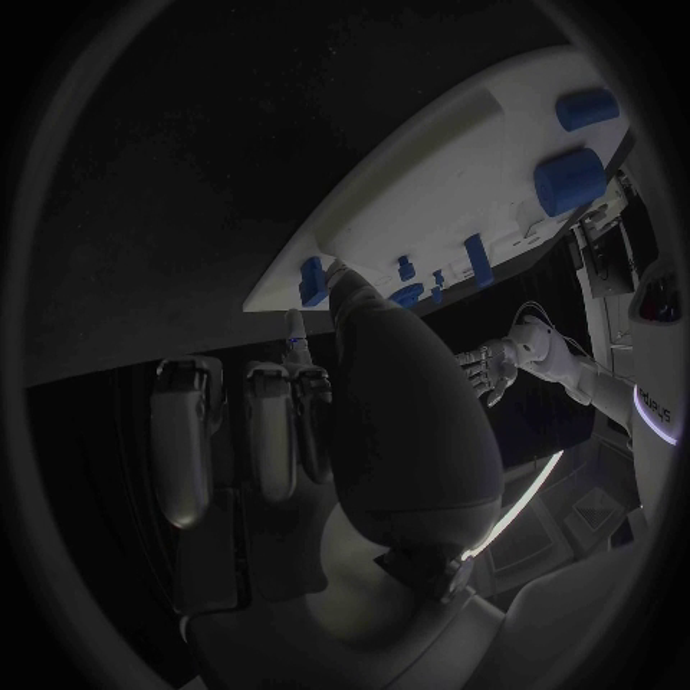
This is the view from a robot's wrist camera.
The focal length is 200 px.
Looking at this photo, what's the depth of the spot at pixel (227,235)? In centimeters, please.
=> 9.5 cm.
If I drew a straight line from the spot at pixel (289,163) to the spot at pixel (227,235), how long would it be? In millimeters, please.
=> 52 mm.
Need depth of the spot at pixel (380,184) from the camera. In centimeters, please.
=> 7.8 cm.
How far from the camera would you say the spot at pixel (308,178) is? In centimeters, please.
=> 8.3 cm.
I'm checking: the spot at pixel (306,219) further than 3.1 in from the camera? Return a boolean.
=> True
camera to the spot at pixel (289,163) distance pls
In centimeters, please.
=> 7.2 cm.
